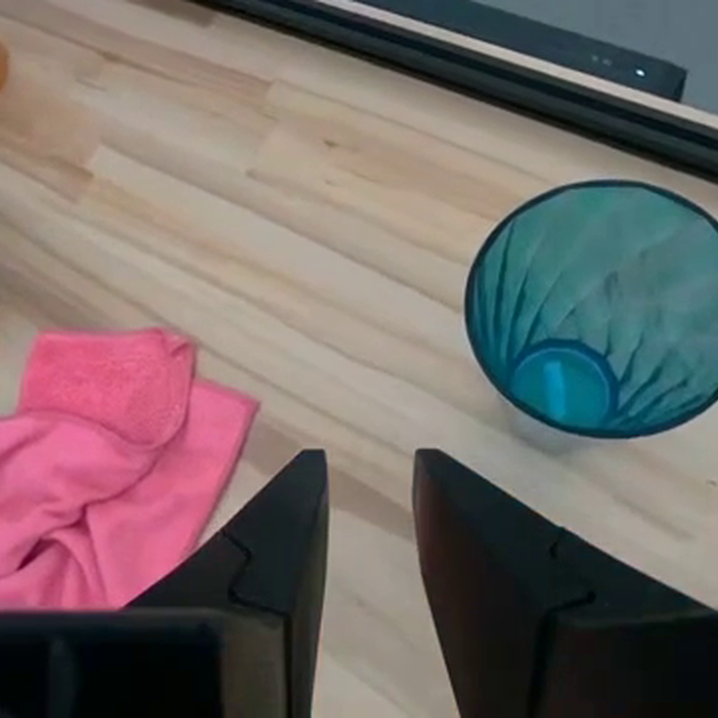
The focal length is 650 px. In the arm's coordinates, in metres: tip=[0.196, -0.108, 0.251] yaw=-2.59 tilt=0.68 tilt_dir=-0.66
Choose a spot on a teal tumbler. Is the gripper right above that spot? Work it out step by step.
Teal tumbler: at (607, 310)
Spot straight below the gripper: (469, 524)
Offset right in the image ≈ 0.075 m
Offset up in the image ≈ 0.099 m
Image right, in the arm's axes = (cos(yaw), sin(yaw)) = (cos(-2.59), sin(-2.59)) = (-0.852, -0.524)
Image up, in the arm's axes = (-sin(yaw), cos(yaw)) = (0.524, -0.852)
Move = offset right * image right + offset up * image up = 0.075 * (-0.852, -0.524) + 0.099 * (0.524, -0.852) = (-0.012, -0.124) m
New position = tip + move = (0.196, -0.108) + (-0.012, -0.124) = (0.184, -0.232) m
Length of the move = sqrt((-0.012)^2 + (-0.124)^2) = 0.125 m
Lined up (within 0.02 m)? 0.125 >= 0.02, so no
